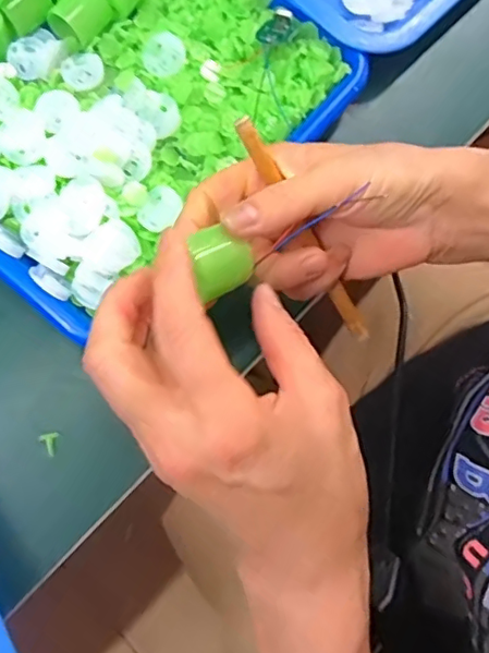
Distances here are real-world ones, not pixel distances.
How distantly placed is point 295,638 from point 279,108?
0.270 meters

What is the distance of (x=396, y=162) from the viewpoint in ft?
0.906

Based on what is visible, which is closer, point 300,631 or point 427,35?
point 300,631

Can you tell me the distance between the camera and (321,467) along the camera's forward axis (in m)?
0.233

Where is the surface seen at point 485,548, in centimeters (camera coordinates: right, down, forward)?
(10.1, 9.3, 29.0)

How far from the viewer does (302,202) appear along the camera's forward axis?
258 millimetres

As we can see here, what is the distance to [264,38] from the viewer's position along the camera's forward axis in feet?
1.172

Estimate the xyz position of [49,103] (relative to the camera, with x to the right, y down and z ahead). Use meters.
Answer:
(-0.116, -0.134, 0.338)

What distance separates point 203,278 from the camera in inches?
9.59

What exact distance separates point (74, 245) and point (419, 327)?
0.974 ft

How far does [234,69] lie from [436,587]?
0.308 metres

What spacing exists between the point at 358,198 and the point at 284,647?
0.181 m

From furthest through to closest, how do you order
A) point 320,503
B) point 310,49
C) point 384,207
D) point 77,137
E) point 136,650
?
point 136,650
point 310,49
point 77,137
point 384,207
point 320,503

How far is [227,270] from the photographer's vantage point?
0.825 ft

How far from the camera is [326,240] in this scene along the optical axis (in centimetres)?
31.0

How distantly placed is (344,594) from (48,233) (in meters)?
0.217

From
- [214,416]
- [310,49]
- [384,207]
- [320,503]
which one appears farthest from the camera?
[310,49]

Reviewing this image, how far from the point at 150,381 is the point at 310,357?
6.9 cm

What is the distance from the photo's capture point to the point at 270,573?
0.251 meters

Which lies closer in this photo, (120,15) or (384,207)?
(384,207)

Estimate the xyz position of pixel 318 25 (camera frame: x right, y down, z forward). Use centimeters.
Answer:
(4.5, -18.5, 36.2)

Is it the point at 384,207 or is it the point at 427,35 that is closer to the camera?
the point at 384,207

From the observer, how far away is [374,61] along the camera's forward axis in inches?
14.43
